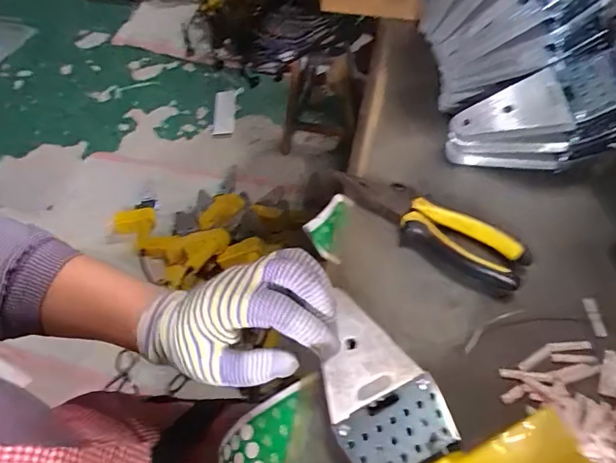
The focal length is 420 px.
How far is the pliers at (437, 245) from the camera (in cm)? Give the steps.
Opposite edges: (333, 176), (520, 274)
Real size across the line of sight ≈ 18.3 cm
Apparent size = √((520 − 333)² + (274 − 176)²) = 211 px
Distance = focal length × real size ÷ apparent size = 420 × 18.3 ÷ 211 = 36.4 cm
